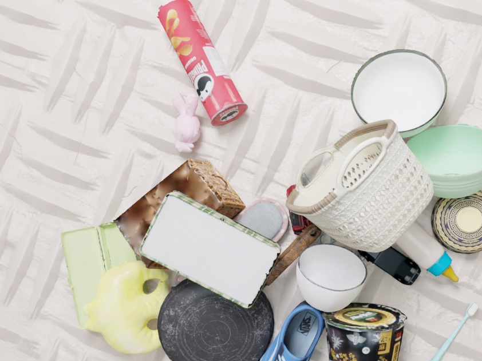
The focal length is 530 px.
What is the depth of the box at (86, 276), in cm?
98.5
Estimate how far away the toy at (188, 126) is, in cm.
95.8
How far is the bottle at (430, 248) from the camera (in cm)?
87.6
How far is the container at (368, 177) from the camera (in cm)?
80.7
